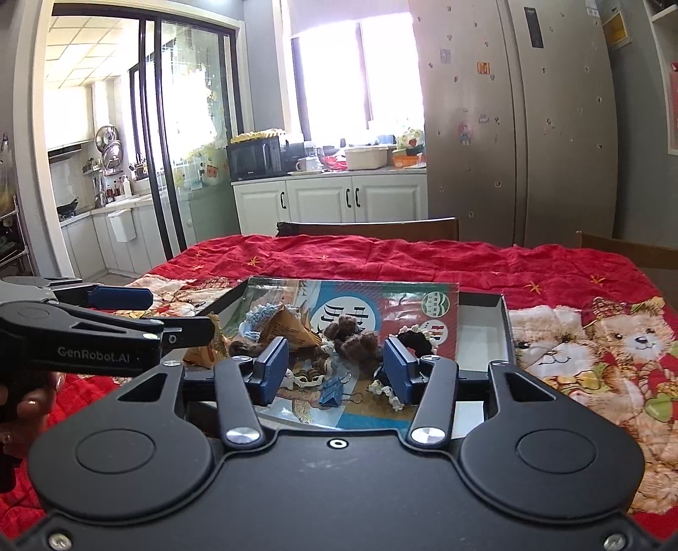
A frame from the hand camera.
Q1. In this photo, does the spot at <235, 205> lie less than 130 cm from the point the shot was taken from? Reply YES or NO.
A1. NO

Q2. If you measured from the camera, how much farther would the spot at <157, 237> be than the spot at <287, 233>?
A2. approx. 154 cm

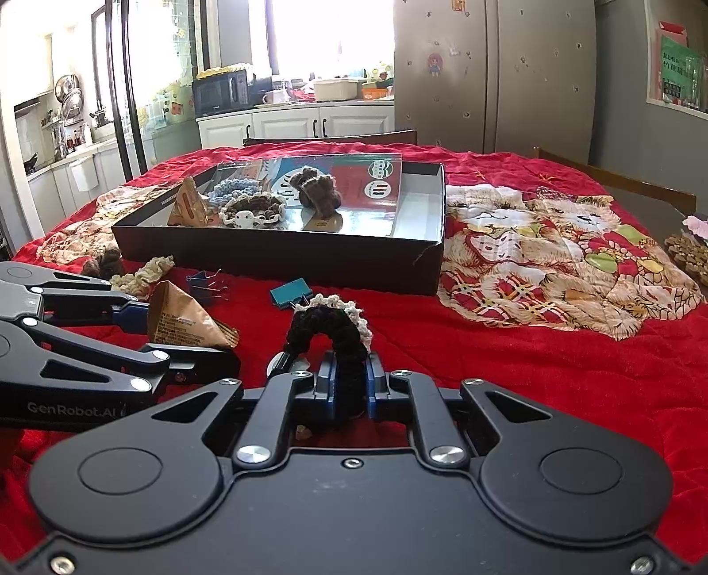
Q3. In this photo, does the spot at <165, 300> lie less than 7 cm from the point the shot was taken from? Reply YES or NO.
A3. NO

